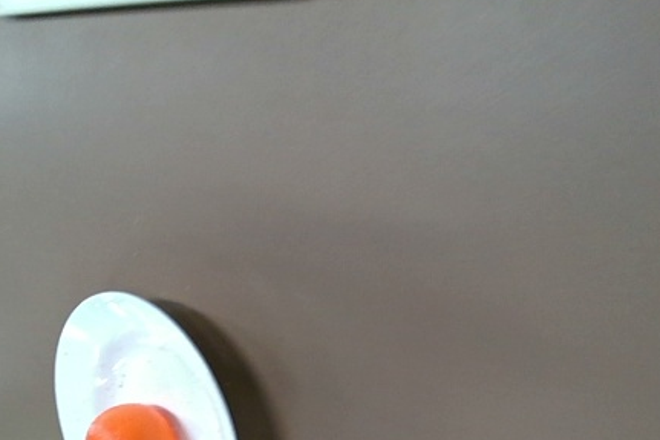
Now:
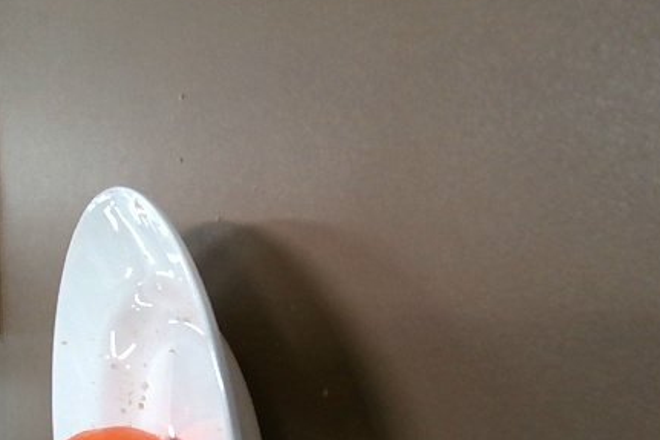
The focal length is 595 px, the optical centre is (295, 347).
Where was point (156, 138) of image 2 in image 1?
[114, 232]
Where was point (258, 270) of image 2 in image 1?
[188, 324]
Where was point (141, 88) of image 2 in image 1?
[100, 197]
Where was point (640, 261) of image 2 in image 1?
[325, 358]
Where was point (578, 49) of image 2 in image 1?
[309, 291]
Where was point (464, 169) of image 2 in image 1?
[277, 314]
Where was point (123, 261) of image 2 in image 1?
[112, 312]
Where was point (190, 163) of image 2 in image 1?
[142, 256]
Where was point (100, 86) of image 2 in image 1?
[58, 175]
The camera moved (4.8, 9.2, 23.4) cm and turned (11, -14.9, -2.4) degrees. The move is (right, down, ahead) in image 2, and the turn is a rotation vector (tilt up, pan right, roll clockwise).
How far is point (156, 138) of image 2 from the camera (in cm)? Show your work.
Same point in image 1: (114, 232)
Lens distortion: small
With the camera's turn undone = (114, 232) rotated by (-11, 14.9, 2.4) degrees = (278, 347)
Shift in y = 347 - 138 = 209 px
Pixels from centre = 347 - 347 = 0 px
Depth = (focal length * move down - pixels from centre * move ahead) / shift = (595 * 9.2 - 0 * 23.4) / 209 = (5474 - 0) / 209 = 5474 / 209 = 26.2 cm
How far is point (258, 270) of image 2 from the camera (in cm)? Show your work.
Same point in image 1: (188, 324)
Lens distortion: small
With the camera's turn undone = (188, 324) rotated by (-11, 14.9, 2.4) degrees = (343, 438)
Shift in y = 438 - 270 = 168 px
Pixels from centre = 438 - 347 = 91 px
Depth = (focal length * move down - pixels from centre * move ahead) / shift = (595 * 9.2 - 91 * 23.4) / 168 = (5474 - 2129.4) / 168 = 3344.6 / 168 = 19.9 cm
